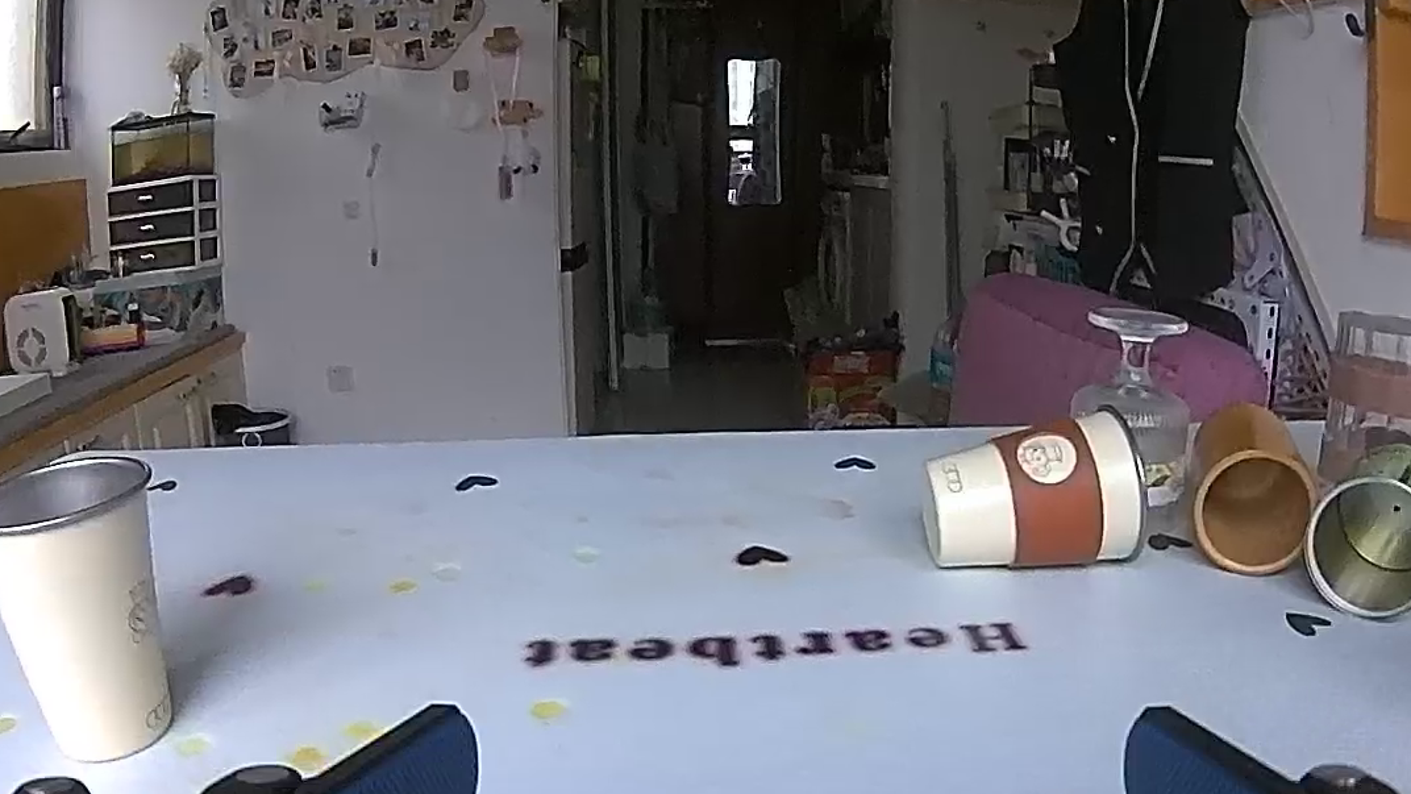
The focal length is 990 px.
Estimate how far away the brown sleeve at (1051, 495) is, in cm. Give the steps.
Actual span ≈ 4.3 cm
Endpoints: (1012, 502), (1100, 488)
Span in the image = √((1100 - 1012)² + (502 - 488)²) = 89 px
Depth = focal length × actual span / span in the image = 990 × 4.3 / 89 = 47.8 cm
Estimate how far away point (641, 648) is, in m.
0.408
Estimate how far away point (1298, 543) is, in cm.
46.4
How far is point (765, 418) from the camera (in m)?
3.443
